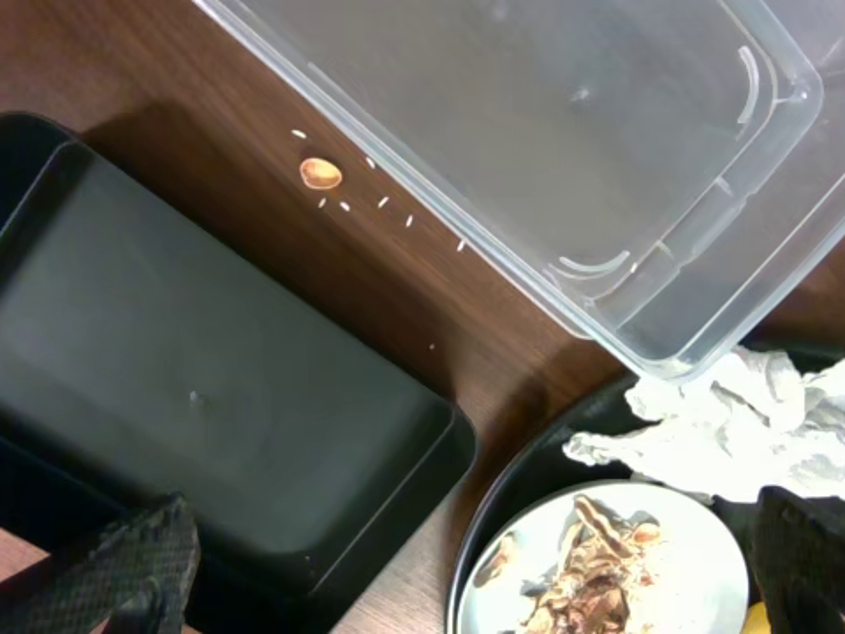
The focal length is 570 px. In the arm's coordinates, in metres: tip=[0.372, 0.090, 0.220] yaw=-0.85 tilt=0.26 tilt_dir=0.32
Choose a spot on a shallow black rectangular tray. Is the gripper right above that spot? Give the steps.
Shallow black rectangular tray: at (37, 483)
Going straight down, the gripper lands at: (435, 289)
Offset right in the image ≈ -0.219 m
Offset up in the image ≈ -0.106 m
Image right, in the arm's axes = (cos(yaw), sin(yaw)) = (cos(-0.85), sin(-0.85)) = (0.660, -0.751)
Image up, in the arm's axes = (-sin(yaw), cos(yaw)) = (0.751, 0.660)
Move = offset right × image right + offset up × image up = -0.219 × (0.660, -0.751) + (-0.106) × (0.751, 0.660) = (-0.224, 0.095) m
Target = tip + move = (0.372, 0.090) + (-0.224, 0.095) = (0.148, 0.185) m
Distance to move = √((-0.224)² + 0.095²) = 0.243 m
Lined up (within 0.02 m)? 0.243 ≥ 0.02, so no
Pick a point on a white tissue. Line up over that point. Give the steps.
White tissue: at (764, 425)
Going straight down, the gripper lands at: (435, 289)
Offset right in the image ≈ 0.182 m
Offset up in the image ≈ -0.070 m
Image right, in the arm's axes = (cos(yaw), sin(yaw)) = (cos(-0.85), sin(-0.85)) = (0.660, -0.751)
Image up, in the arm's axes = (-sin(yaw), cos(yaw)) = (0.751, 0.660)
Move = offset right × image right + offset up × image up = 0.182 × (0.660, -0.751) + (-0.070) × (0.751, 0.660) = (0.068, -0.183) m
Target = tip + move = (0.372, 0.090) + (0.068, -0.183) = (0.440, -0.093) m
Distance to move = √(0.068² + (-0.183)²) = 0.195 m
Lined up to begin with (within 0.02 m)? 0.195 ≥ 0.02, so no
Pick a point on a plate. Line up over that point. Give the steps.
Plate: at (701, 597)
Going straight down, the gripper lands at: (435, 289)
Offset right in the image ≈ 0.171 m
Offset up in the image ≈ -0.201 m
Image right, in the arm's axes = (cos(yaw), sin(yaw)) = (cos(-0.85), sin(-0.85)) = (0.660, -0.751)
Image up, in the arm's axes = (-sin(yaw), cos(yaw)) = (0.751, 0.660)
Move = offset right × image right + offset up × image up = 0.171 × (0.660, -0.751) + (-0.201) × (0.751, 0.660) = (-0.038, -0.261) m
Target = tip + move = (0.372, 0.090) + (-0.038, -0.261) = (0.334, -0.171) m
Distance to move = √((-0.038)² + (-0.261)²) = 0.264 m
Lined up to begin with (within 0.02 m)? 0.264 ≥ 0.02, so no
